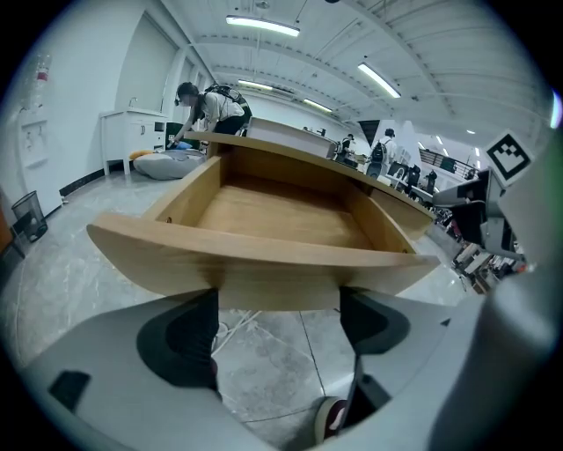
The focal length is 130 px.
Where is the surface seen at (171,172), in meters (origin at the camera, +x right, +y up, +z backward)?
(-1.086, 0.528, -1.053)

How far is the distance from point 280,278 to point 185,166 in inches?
62.12

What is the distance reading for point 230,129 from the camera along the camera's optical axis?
4.533ft

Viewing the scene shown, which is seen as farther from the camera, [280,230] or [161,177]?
[161,177]

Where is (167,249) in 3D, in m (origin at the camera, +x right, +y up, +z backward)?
(-0.087, -0.019, -0.083)

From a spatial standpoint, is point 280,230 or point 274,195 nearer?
point 280,230

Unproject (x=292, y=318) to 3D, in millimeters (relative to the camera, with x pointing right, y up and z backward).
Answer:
(40, -306, -382)

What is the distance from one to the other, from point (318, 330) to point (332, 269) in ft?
1.352

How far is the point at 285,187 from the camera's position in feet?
1.081

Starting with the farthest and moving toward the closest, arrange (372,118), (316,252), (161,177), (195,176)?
1. (372,118)
2. (161,177)
3. (195,176)
4. (316,252)

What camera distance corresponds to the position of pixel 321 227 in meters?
0.239

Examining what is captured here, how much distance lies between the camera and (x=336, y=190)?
0.370 m

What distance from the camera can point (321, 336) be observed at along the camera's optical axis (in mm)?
344

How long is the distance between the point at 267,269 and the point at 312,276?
38mm

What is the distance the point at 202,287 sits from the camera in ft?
0.348

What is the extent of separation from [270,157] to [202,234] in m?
0.280

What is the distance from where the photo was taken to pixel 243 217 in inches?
8.00

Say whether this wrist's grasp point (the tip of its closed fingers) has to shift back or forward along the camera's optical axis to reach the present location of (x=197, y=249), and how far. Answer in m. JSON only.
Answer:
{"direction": "back", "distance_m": 0.025}

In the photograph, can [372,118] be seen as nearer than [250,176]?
No

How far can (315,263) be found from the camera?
0.098 meters

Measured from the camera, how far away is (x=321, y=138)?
223 millimetres

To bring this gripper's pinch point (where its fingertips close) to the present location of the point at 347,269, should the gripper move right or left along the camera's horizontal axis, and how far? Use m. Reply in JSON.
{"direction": "right", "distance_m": 0.051}

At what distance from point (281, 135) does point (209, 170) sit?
0.458 ft

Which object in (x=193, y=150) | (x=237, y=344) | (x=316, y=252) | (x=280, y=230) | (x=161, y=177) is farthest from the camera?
(x=193, y=150)

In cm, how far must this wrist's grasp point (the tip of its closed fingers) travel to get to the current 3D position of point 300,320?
38.3

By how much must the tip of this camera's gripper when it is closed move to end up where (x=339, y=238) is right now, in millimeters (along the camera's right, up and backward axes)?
(99, 30, -119)

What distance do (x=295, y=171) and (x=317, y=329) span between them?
19.44 inches
